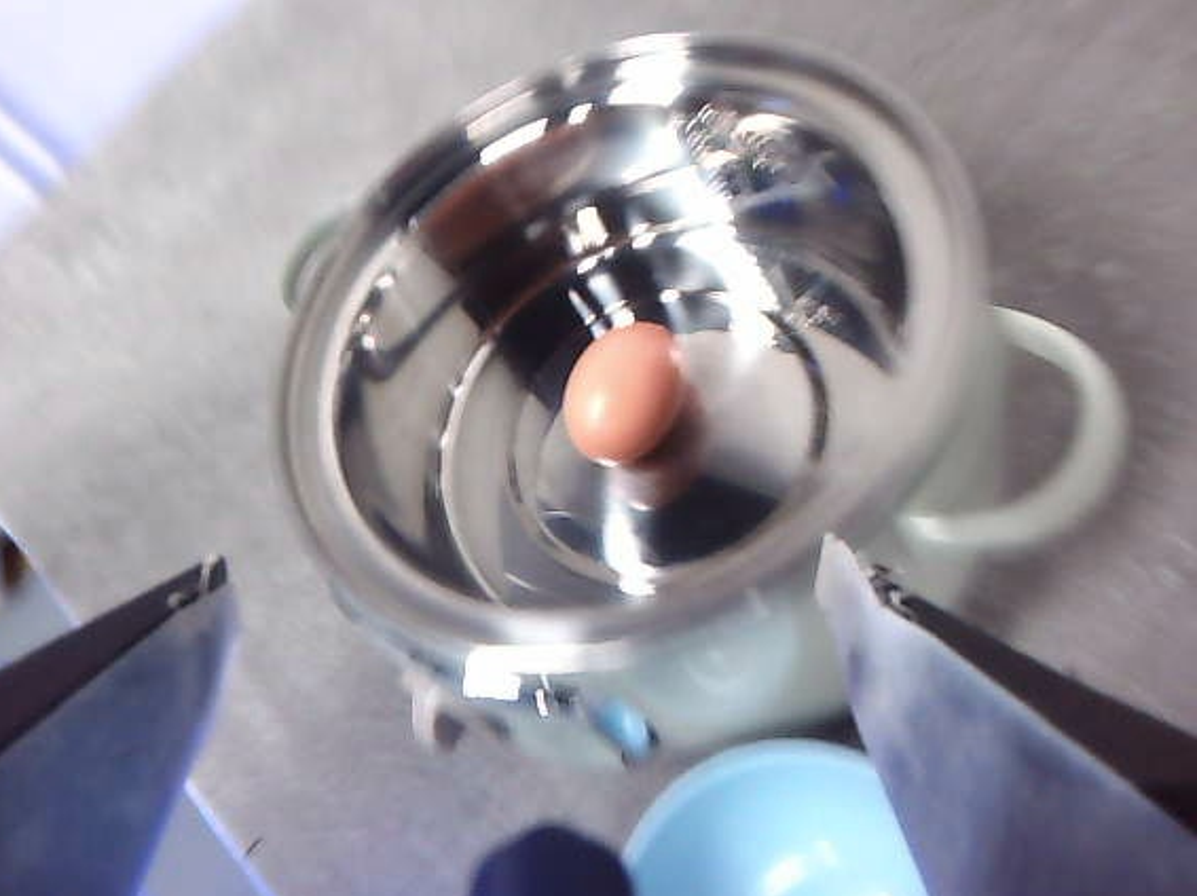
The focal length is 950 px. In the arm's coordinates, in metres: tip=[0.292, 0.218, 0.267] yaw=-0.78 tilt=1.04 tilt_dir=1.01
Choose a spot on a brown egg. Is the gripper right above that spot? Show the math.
Brown egg: at (624, 396)
Spot straight below the gripper: (778, 879)
Gap right in the picture ≈ -0.023 m
Gap up in the picture ≈ 0.145 m
Picture right, in the arm's axes = (cos(yaw), sin(yaw)) = (cos(-0.78), sin(-0.78)) = (0.711, -0.703)
Picture up, in the arm's axes = (-sin(yaw), cos(yaw)) = (0.703, 0.711)
Move = gap right * picture right + gap up * picture up = -0.023 * (0.711, -0.703) + 0.145 * (0.703, 0.711) = (0.086, 0.119) m
Goal = tip + move = (0.292, 0.218) + (0.086, 0.119) = (0.378, 0.337) m
Distance to move = sqrt(0.086^2 + 0.119^2) = 0.147 m
Lined up (within 0.02 m)? 0.147 >= 0.02, so no
